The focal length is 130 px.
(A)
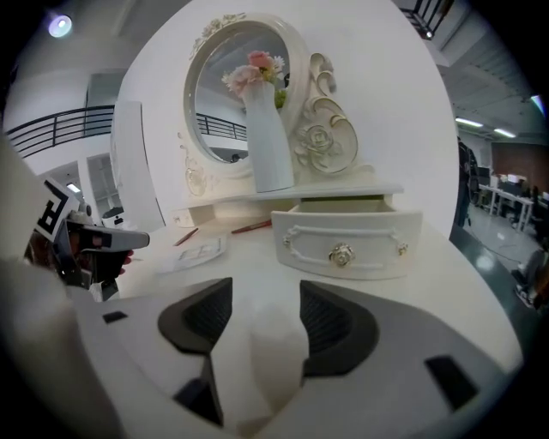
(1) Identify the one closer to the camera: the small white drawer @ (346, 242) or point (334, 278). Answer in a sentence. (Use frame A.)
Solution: The small white drawer @ (346, 242) is in front.
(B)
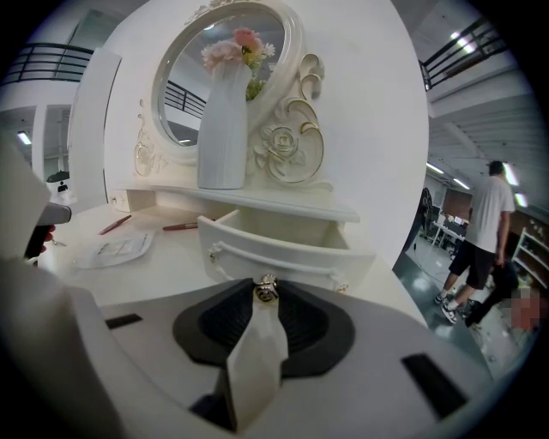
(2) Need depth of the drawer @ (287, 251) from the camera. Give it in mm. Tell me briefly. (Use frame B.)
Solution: About 106mm from the camera.
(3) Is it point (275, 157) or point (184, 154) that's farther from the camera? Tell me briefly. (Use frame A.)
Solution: point (184, 154)
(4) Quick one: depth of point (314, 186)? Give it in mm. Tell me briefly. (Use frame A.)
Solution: Close to 235mm.
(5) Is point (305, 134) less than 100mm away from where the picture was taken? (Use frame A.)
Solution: No
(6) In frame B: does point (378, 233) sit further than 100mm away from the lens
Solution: Yes
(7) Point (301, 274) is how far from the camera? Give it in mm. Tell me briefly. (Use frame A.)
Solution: 156mm from the camera.
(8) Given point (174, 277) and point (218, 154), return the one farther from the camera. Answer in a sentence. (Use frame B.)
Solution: That would be point (218, 154).
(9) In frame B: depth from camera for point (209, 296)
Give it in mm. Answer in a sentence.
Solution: I'd say 67mm.
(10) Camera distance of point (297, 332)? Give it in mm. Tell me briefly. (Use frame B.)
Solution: 71mm.
